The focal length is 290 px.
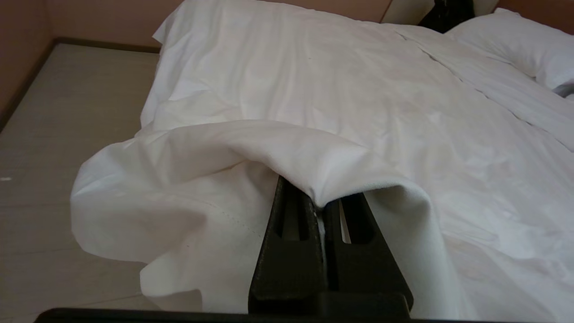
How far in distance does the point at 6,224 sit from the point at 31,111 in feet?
2.195

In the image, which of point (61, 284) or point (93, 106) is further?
point (93, 106)

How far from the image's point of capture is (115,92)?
1638 millimetres

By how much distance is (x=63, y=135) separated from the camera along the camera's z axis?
1.326 metres

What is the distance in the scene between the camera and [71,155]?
125.5 centimetres

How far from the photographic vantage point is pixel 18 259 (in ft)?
2.981

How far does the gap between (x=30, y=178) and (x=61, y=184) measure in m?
0.112

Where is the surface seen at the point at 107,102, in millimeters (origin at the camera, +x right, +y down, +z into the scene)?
(-992, -343, 1566)

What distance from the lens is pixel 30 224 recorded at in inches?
39.24

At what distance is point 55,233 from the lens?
0.995 m

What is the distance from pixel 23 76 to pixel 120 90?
0.425 meters

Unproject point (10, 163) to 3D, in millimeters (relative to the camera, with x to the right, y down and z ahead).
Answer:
(-1126, -6, 1150)

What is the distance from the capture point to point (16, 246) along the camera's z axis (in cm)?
93.6

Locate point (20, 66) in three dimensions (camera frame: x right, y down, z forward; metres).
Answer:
(-1.333, -0.488, 1.416)

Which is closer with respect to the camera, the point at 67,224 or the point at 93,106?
the point at 67,224

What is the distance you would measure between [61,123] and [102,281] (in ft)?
2.895

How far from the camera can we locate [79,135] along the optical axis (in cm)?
134.6

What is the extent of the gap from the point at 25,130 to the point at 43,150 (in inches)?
6.26

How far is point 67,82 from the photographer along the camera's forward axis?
5.180ft

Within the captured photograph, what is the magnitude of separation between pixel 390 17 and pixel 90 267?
2.505 metres
